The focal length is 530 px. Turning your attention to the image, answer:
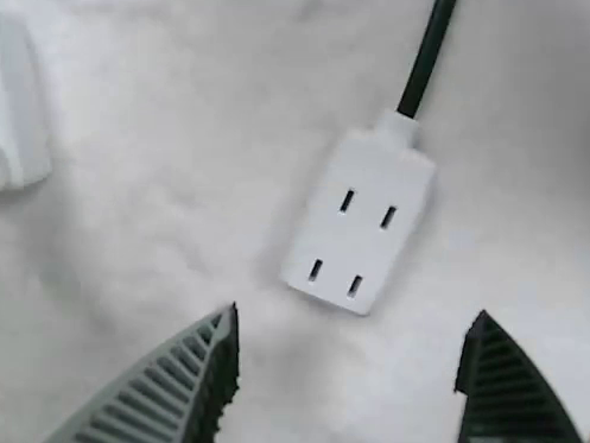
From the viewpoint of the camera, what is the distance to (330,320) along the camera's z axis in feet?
0.587

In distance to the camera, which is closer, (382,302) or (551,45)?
(551,45)

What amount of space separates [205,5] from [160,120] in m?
0.035

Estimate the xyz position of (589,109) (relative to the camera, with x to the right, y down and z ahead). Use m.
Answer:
(0.081, -0.031, 0.153)

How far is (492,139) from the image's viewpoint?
0.515 ft

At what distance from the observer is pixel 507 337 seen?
11.2 cm

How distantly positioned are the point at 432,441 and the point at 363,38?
0.452 feet

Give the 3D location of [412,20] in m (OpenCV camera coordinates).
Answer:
(0.032, -0.054, 0.148)

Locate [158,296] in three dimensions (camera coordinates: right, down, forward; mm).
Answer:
(-46, 25, 180)

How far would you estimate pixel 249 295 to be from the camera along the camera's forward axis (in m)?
0.178

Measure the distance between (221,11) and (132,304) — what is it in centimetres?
9.9

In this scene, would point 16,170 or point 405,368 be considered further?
point 405,368

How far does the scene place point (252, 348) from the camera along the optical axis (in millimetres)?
184

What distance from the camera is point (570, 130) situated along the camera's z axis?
15.5 cm

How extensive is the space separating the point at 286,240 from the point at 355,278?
25 mm

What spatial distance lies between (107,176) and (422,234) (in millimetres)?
100

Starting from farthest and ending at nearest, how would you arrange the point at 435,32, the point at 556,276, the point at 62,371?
the point at 62,371
the point at 556,276
the point at 435,32

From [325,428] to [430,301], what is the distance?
0.201 feet

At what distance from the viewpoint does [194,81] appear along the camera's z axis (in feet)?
0.512

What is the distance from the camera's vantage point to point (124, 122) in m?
0.161

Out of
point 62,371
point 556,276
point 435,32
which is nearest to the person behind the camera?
point 435,32

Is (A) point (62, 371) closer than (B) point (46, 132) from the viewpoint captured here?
No

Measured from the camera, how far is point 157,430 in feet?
0.282
